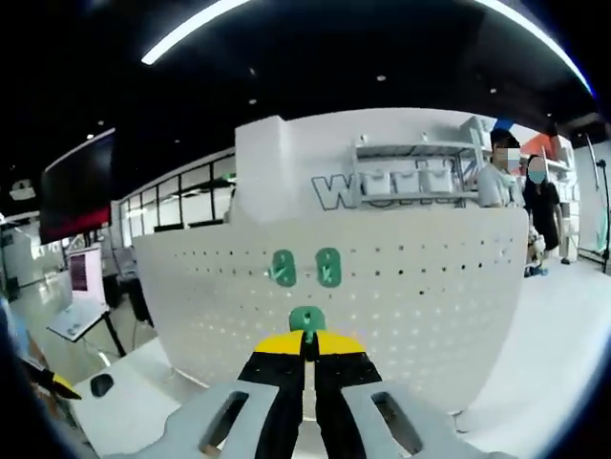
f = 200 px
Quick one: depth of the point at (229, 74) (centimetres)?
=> 151.9 centimetres or so.
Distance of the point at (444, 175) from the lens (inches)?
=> Approximately 65.3 inches.
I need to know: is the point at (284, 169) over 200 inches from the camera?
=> No
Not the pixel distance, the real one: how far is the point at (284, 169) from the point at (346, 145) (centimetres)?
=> Just about 89.7 centimetres.
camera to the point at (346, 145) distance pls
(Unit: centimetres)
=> Looks like 252.9 centimetres.
